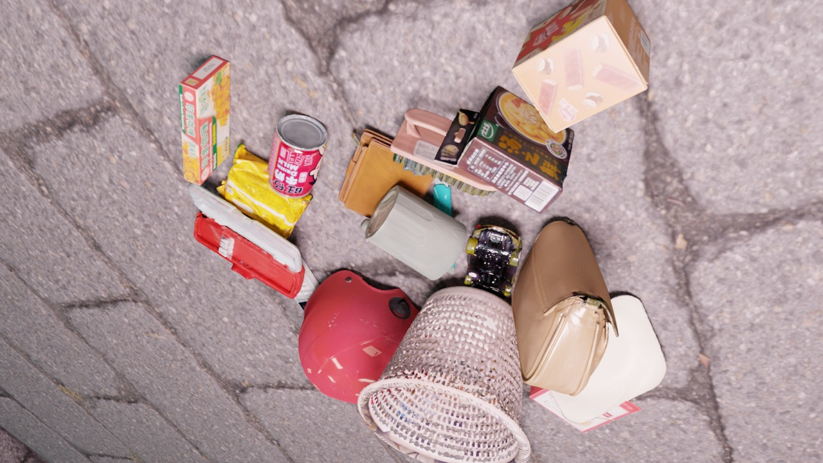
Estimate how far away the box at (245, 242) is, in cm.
91.0
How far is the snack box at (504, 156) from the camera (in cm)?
62.7
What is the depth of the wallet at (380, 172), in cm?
76.9
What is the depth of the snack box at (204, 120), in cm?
77.1
